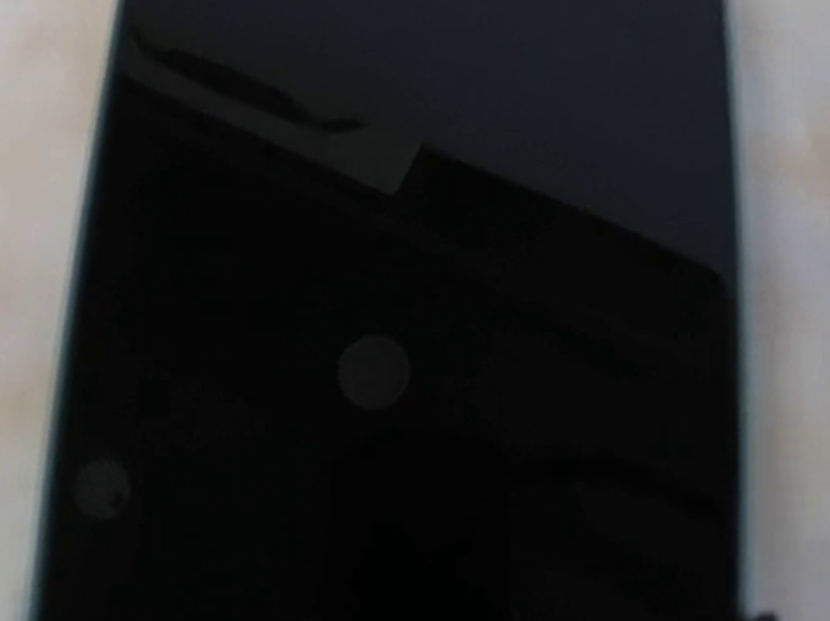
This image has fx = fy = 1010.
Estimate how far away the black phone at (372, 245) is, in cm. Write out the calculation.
True span ≈ 7.2 cm
Endpoints: (80, 245), (735, 245)
Span in the image = 735 − 80 = 655 px
Distance from the camera = focal length × true span ÷ span in the image = 1010 × 7.2 ÷ 655 = 11.1 cm
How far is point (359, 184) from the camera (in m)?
0.109
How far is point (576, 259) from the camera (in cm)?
10.6
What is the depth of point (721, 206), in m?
0.109
